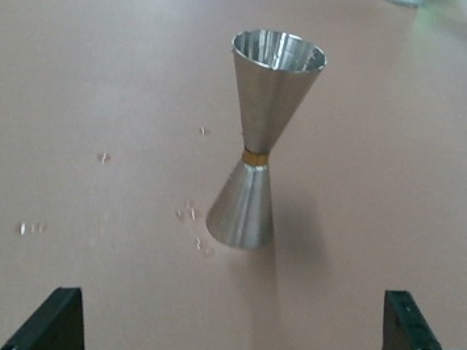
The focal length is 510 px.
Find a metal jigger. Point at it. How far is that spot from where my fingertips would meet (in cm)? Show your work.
Where the fingertips would meet: at (236, 299), depth ≈ 16.4 cm
Metal jigger: at (272, 87), depth ≈ 23.5 cm
Forward = object depth − fingertip depth = 23.5 − 16.4 = 7.1 cm
Right of the fingertips ≈ 1.3 cm
Down from the fingertips ≈ -7.1 cm
Straight-line distance = √(forward² + right² + down²) = √(7.1² + 1.3² + (-7.1)²) = 10.1 cm
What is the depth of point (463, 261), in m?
0.318
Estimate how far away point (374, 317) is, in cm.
26.6
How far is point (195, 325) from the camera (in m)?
0.240
